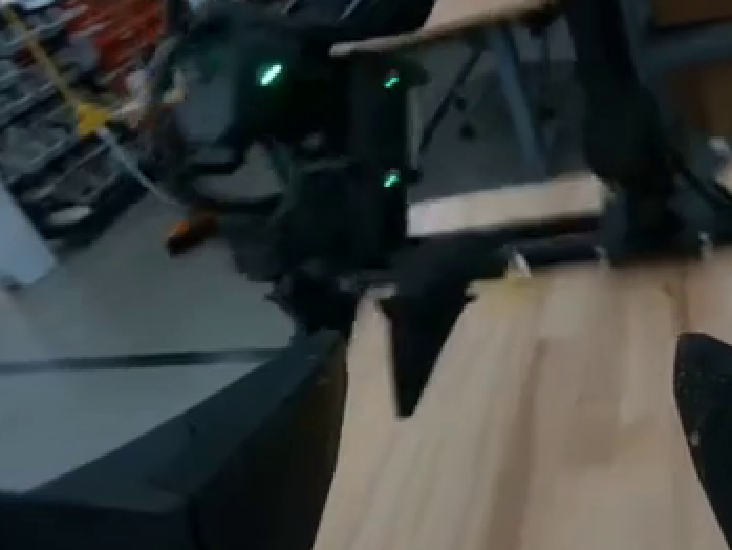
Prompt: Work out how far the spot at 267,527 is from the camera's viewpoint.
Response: Roughly 0.08 m.

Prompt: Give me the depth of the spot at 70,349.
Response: Roughly 3.09 m.

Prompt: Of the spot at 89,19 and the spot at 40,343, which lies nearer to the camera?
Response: The spot at 40,343.

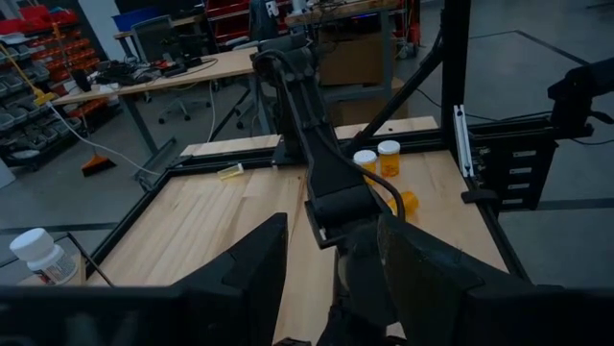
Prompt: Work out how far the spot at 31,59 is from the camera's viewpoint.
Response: Roughly 3.34 m.

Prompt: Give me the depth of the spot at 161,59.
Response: Roughly 2.95 m.

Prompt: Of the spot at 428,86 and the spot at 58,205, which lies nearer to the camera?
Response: The spot at 58,205.

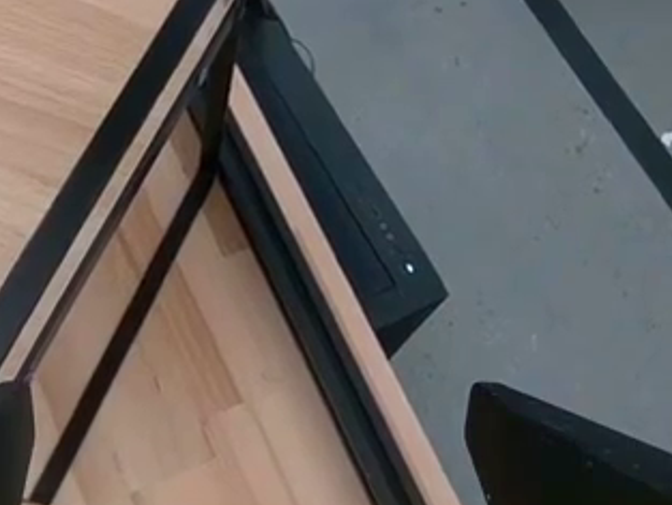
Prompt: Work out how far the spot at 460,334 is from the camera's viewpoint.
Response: Roughly 1.30 m.

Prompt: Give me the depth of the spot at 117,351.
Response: Roughly 0.35 m.

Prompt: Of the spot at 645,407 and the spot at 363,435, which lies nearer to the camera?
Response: The spot at 363,435.

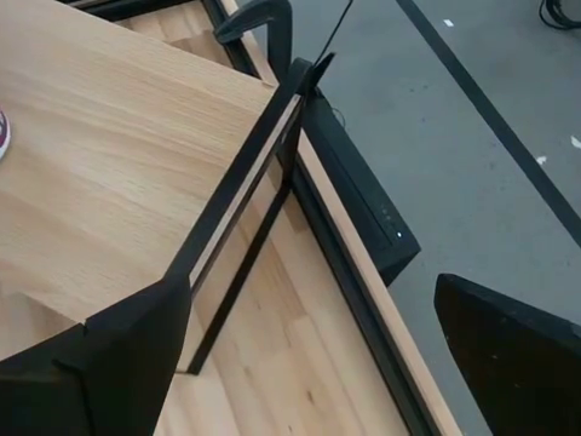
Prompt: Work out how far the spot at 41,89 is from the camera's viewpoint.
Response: Roughly 0.27 m.

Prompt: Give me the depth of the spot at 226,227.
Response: Roughly 0.23 m.

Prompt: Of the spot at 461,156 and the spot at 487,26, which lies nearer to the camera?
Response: The spot at 461,156.

